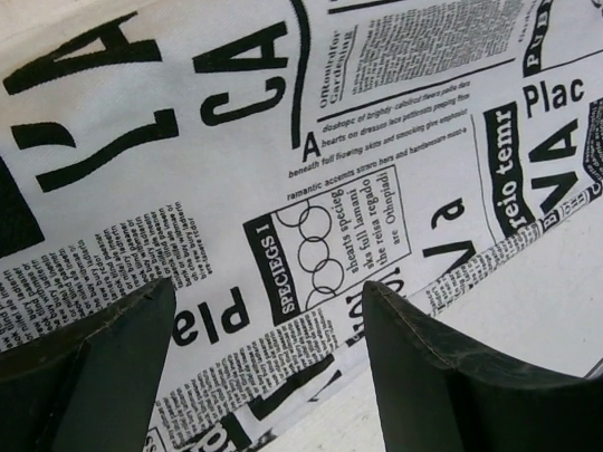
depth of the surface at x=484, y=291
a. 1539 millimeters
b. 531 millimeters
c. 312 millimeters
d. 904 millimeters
c
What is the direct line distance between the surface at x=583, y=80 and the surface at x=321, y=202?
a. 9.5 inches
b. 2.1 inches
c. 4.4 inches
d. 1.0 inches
a
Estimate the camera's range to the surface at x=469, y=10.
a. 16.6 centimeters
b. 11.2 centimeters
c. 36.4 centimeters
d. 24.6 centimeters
d
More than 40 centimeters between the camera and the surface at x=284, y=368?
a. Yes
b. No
b
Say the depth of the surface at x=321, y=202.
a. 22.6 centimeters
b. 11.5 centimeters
a
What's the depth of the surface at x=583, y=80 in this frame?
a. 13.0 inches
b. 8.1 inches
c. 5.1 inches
a
